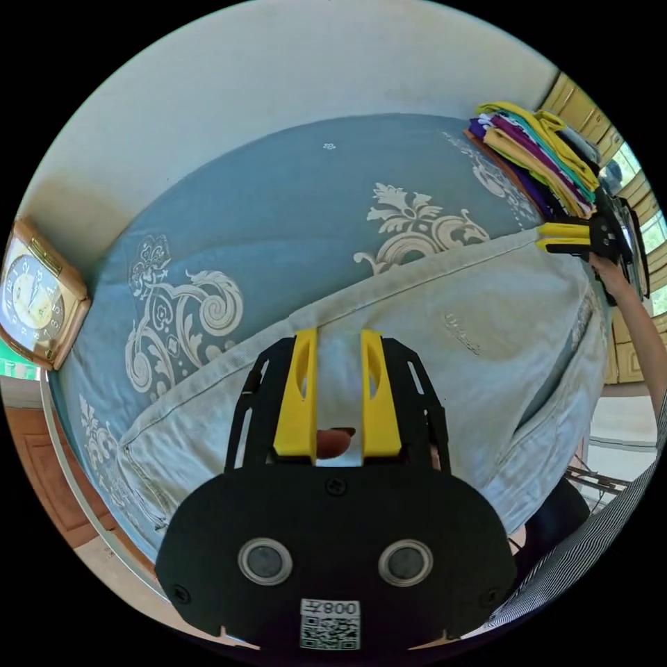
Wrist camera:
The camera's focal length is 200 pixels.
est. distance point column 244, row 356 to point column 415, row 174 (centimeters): 47.3
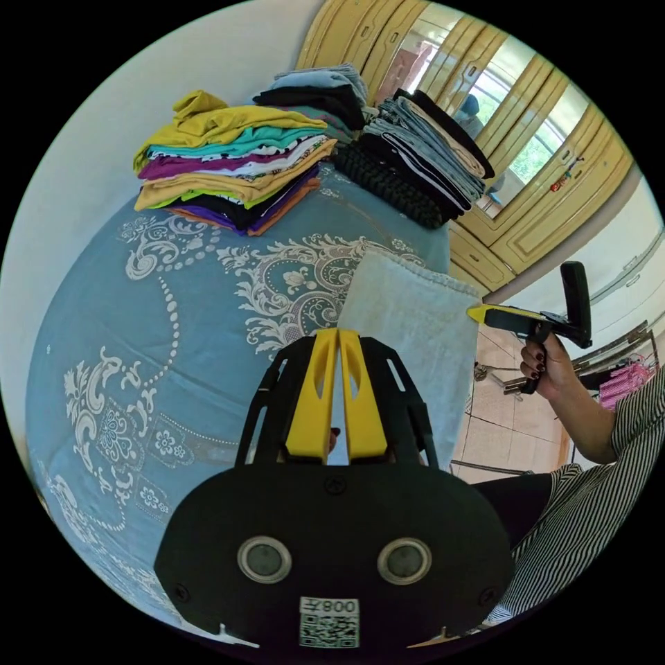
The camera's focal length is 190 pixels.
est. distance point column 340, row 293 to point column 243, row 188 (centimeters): 29.4
